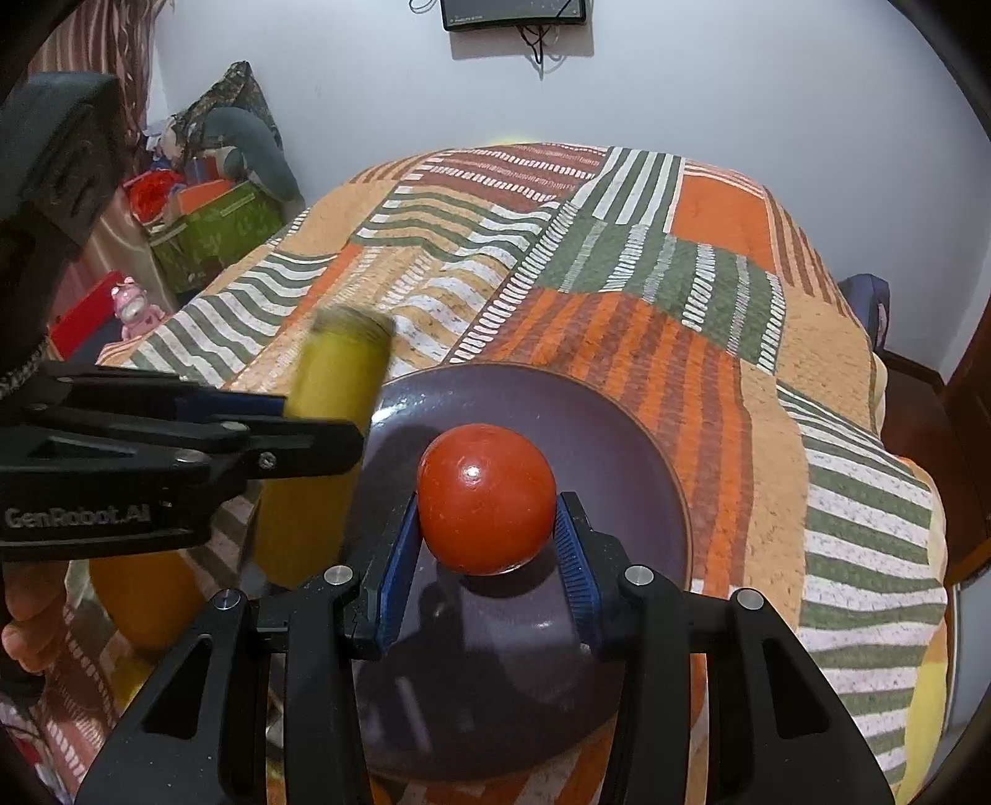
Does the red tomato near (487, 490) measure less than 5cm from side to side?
yes
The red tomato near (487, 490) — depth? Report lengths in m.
Depth: 0.101m.
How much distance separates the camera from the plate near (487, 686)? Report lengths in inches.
I'd say 4.2in.
